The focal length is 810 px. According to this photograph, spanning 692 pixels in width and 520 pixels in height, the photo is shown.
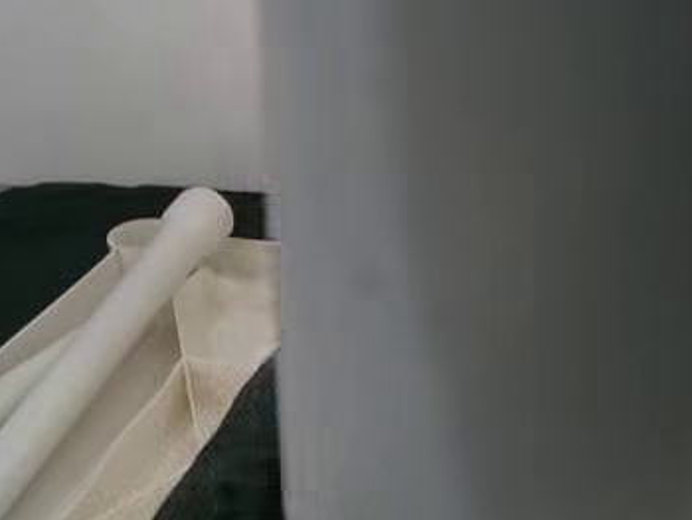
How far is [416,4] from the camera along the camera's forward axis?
1.94 inches

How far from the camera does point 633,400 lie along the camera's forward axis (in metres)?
0.048

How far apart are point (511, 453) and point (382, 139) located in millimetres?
22

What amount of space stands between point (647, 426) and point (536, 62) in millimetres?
23

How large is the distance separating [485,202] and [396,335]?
1.1 centimetres

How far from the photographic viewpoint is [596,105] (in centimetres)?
4.4

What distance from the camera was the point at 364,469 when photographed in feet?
0.193

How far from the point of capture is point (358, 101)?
52 mm

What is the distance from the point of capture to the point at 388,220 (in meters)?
0.051

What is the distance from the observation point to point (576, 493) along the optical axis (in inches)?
2.06

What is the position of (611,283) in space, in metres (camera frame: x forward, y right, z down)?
(0.046, 0.015, 0.001)

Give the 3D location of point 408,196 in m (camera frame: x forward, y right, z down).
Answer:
(0.050, 0.004, -0.004)

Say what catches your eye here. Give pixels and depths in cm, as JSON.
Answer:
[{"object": "leg", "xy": [604, 291], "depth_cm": 4.6}]

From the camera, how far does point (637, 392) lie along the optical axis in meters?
0.048

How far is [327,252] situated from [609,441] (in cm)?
2.2
